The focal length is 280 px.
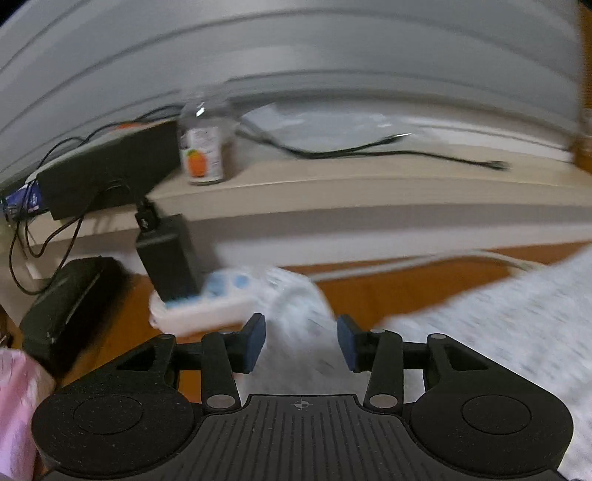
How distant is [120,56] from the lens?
0.740ft

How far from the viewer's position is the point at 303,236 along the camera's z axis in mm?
296

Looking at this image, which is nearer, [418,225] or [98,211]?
[98,211]

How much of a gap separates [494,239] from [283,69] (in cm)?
34.0

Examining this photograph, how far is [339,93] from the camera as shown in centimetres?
28.1

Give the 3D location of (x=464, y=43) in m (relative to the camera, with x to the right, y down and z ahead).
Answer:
(0.207, -0.265, 0.229)

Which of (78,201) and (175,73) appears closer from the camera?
(78,201)

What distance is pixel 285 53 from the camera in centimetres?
25.1

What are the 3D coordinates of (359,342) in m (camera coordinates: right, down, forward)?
(0.023, 0.036, 0.104)

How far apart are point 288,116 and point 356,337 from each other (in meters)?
0.259

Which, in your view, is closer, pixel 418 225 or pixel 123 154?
pixel 123 154

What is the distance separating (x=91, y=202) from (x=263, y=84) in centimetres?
22.0

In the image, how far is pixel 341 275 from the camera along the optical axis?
288mm

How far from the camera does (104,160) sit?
0.182 m

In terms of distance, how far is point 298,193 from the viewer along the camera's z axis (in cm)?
22.8

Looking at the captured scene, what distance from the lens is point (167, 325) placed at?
226 millimetres

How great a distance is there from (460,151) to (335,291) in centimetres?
23.0
